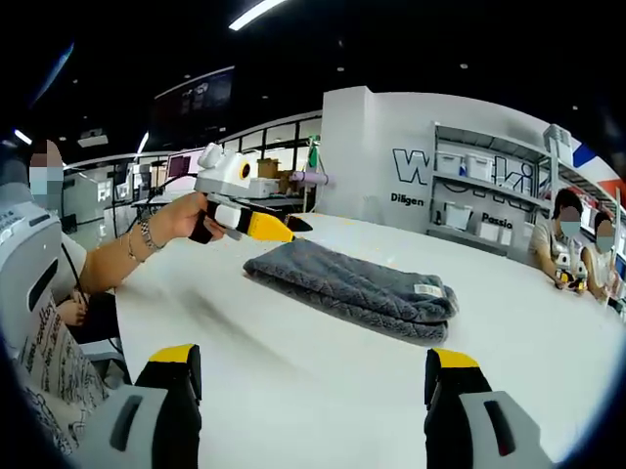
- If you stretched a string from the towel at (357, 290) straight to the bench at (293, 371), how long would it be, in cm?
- Close to 14.6 cm.
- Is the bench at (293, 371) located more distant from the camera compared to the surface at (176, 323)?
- no
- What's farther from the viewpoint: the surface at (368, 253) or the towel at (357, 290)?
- The surface at (368, 253) is the more distant one.
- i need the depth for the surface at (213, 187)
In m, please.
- I'd say 0.246 m.
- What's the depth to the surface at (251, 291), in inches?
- The depth is 13.2 in.
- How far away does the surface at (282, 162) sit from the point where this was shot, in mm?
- I'd estimate 4160 mm.
